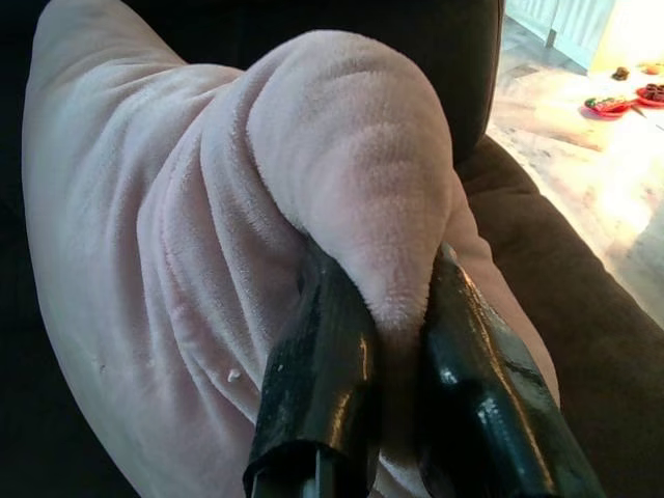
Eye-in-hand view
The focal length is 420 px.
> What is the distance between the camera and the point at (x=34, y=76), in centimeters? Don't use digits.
twenty-seven centimetres
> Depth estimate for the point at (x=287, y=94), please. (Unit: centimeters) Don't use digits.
nine centimetres
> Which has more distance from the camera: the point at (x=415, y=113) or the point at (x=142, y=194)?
the point at (x=142, y=194)
